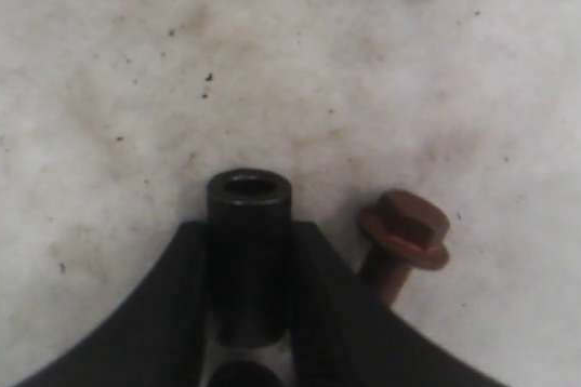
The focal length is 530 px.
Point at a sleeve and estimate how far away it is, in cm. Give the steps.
Location: (248, 284)
Endpoints: (247, 346), (250, 169)
Span in the image = sqrt((250 - 247)^2 + (346 - 169)^2) = 177 px
Actual span ≈ 3.6 cm
Distance from the camera = focal length * actual span / span in the image = 530 * 3.6 / 177 = 10.8 cm
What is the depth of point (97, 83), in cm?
10.7
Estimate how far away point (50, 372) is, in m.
0.065
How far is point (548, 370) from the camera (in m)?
0.145
